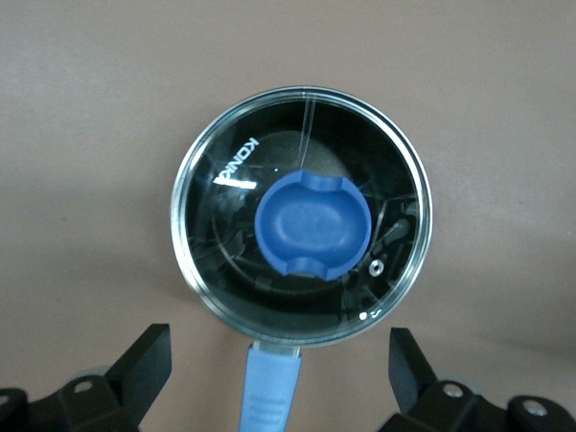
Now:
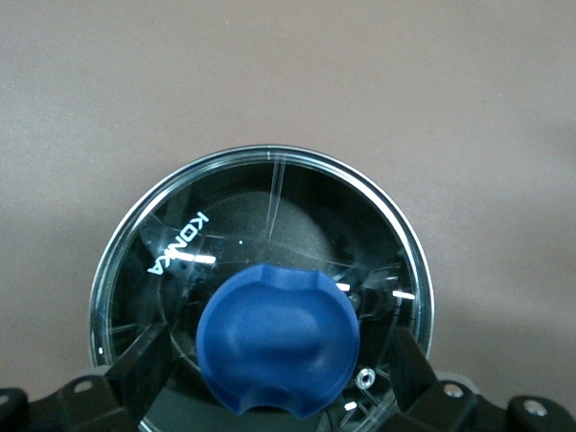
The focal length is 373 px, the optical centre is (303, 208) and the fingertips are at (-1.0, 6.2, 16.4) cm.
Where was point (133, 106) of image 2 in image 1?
[186, 57]
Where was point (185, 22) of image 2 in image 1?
out of view
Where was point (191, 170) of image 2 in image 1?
[242, 107]
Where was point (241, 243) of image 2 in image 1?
[276, 171]
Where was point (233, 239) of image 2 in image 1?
[271, 168]
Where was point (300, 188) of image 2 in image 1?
[326, 127]
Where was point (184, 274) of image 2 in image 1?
[237, 191]
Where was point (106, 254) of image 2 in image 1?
[182, 170]
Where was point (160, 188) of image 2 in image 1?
[220, 120]
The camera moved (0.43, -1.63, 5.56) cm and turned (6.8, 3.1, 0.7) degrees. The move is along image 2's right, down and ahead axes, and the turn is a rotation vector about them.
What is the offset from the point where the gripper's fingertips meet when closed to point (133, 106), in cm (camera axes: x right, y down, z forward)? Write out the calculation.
In image 1: (186, 57)
Lens distortion: small
Corrected for the turn = (186, 57) rotated by (-6.8, -3.1, -0.7) degrees = (167, 106)
Shift in x = 167 − 133 = 34 px
Pixels from centre = 167 − 303 = -136 px
Depth = (focal length × move right − pixels from centre × move ahead) / shift = (373 × 0.43 − (-136) × 5.56) / 34 = (160.39 − (-756.16)) / 34 = 916.55 / 34 = 27.0 cm
Right of the camera = (x − centre x) × depth / focal length = (133 − 303) × 27.0 / 373 = -12.3 cm
Down from the camera = (y − centre y) × depth / focal length = (106 − 208) × 27.0 / 373 = -7.4 cm
Offset = (right, down, depth) − fingertips = (-12.3, -7.4, 27.0) − (-1.0, 6.2, 16.4) = (-11.3, -13.6, 10.6) cm
If I closed now, would that point be between the fingertips? no
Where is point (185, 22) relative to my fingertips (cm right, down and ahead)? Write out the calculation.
In image 1: out of view, so can't triangulate
Depth by eye ≈ 27.5 cm
Right of the camera ≈ -8.8 cm
Down from the camera ≈ -13.9 cm
Offset = (right, down, depth) − fingertips = (-8.8, -13.9, 27.5) − (-1.0, 6.2, 16.4) = (-7.8, -20.1, 11.1) cm
If I closed now, would that point be between the fingertips? no
